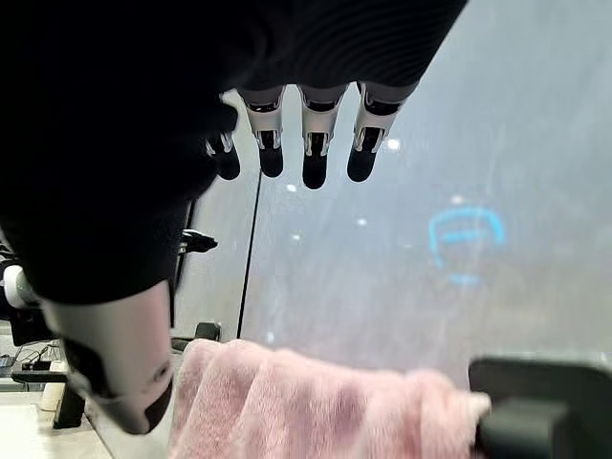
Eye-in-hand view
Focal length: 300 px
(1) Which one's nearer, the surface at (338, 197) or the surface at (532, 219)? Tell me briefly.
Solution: The surface at (532, 219) is nearer.
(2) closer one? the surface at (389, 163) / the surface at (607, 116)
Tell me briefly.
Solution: Closer: the surface at (607, 116)
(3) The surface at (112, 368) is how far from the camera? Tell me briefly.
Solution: Looks like 7 cm.
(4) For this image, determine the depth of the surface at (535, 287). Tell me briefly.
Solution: I'd estimate 18 cm.
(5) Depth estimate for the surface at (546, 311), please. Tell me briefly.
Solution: 17 cm.
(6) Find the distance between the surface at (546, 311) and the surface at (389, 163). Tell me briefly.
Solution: They're about 17 cm apart.
